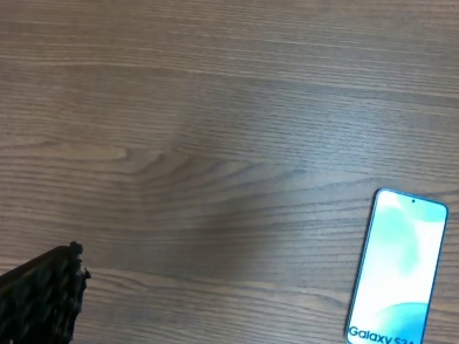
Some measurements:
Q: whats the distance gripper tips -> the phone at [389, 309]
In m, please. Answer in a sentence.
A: The distance from the fingertips to the phone is 0.337 meters.
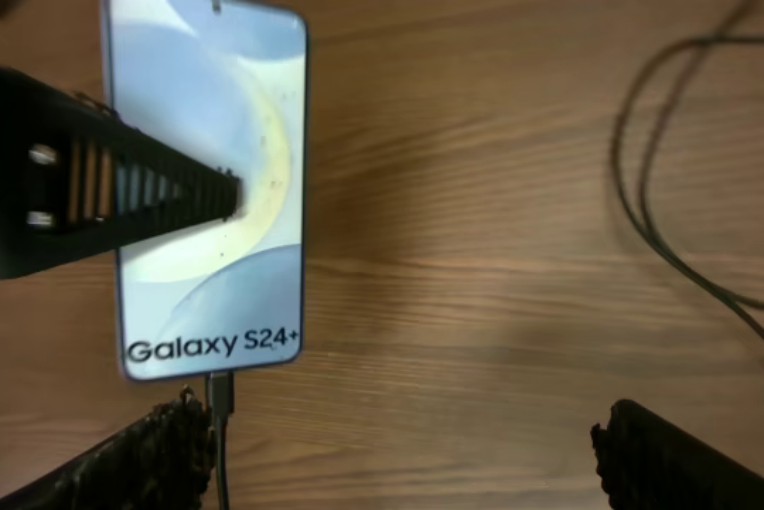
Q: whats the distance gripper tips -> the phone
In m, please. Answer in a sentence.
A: The distance from the fingertips to the phone is 0.157 meters.
